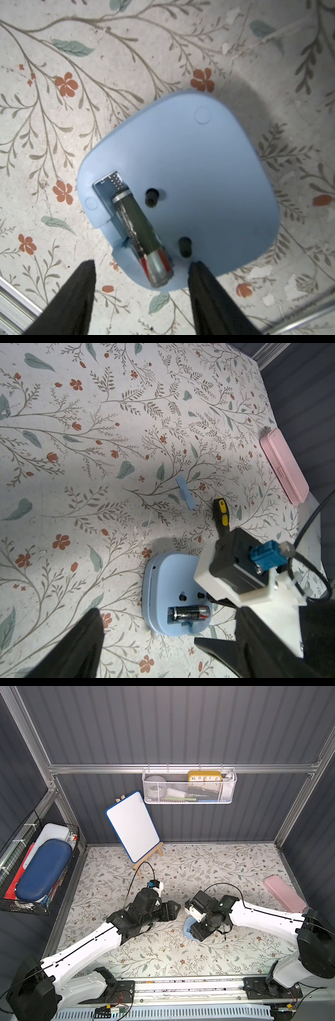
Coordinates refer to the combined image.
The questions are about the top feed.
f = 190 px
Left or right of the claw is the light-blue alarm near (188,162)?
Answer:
Hmm, right.
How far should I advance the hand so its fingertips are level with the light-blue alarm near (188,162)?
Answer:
Around 0.015 metres to go.
